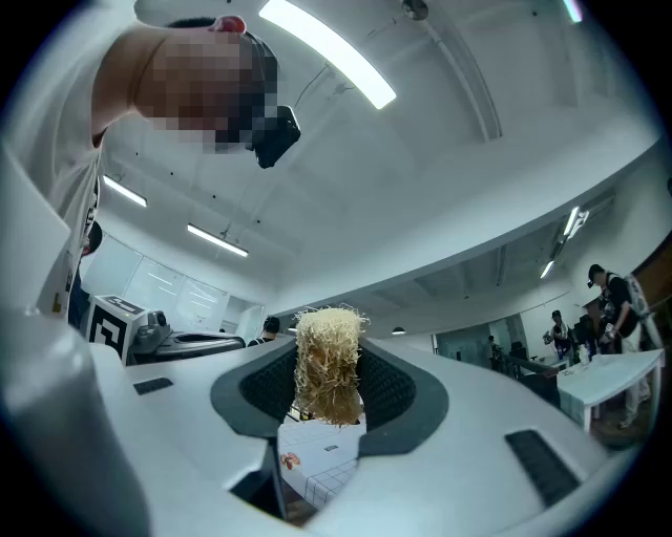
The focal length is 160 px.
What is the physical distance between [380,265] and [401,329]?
4853 mm

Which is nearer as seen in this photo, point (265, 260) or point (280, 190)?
point (280, 190)

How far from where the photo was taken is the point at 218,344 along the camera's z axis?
6.03 inches

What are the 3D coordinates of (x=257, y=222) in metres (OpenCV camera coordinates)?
(-1.685, -0.923, 3.241)

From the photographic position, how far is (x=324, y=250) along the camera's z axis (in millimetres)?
3095

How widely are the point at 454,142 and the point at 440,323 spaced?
6.057 m

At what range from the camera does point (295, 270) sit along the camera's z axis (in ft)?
12.391

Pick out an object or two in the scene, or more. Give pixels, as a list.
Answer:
- scrubber [328,361]

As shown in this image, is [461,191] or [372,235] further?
[372,235]

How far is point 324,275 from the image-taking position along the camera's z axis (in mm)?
2765

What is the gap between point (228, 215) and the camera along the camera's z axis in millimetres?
2984

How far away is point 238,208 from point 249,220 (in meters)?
0.355

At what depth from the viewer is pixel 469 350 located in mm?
4395

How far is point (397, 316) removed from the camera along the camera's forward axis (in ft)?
21.912

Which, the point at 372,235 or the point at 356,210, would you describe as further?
the point at 356,210

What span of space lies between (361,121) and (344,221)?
66.21 inches

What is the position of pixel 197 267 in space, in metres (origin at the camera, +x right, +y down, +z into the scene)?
(-3.146, 0.074, 3.008)

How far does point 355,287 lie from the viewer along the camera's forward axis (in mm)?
2087
